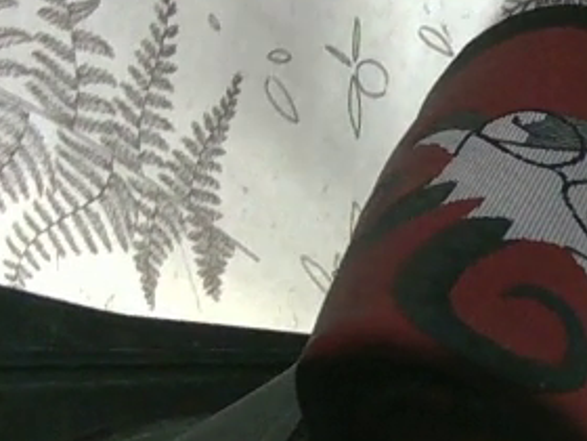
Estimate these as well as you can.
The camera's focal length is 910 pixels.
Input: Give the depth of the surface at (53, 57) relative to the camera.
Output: 21.0 cm.
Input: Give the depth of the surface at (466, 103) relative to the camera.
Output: 12.0 cm.
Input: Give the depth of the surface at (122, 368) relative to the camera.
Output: 13.3 cm.
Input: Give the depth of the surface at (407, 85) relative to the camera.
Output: 16.0 cm.
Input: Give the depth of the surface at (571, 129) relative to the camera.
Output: 11.2 cm.
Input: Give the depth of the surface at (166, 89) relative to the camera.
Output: 19.4 cm.
